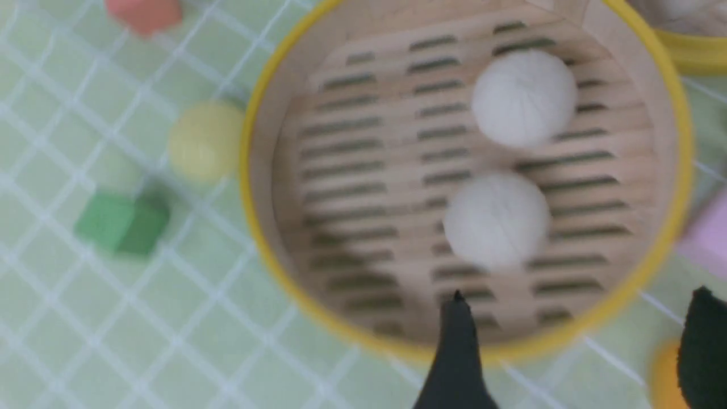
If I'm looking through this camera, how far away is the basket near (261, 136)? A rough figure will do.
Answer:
30 cm
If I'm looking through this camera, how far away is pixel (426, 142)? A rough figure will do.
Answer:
31 cm
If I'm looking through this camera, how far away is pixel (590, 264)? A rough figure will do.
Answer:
26 cm
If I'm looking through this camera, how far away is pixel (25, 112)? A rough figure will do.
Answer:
42 cm
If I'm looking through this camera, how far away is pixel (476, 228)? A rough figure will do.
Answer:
26 cm
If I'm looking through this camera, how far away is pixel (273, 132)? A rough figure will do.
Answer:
30 cm
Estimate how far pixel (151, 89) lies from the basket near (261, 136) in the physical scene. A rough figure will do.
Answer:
15 cm
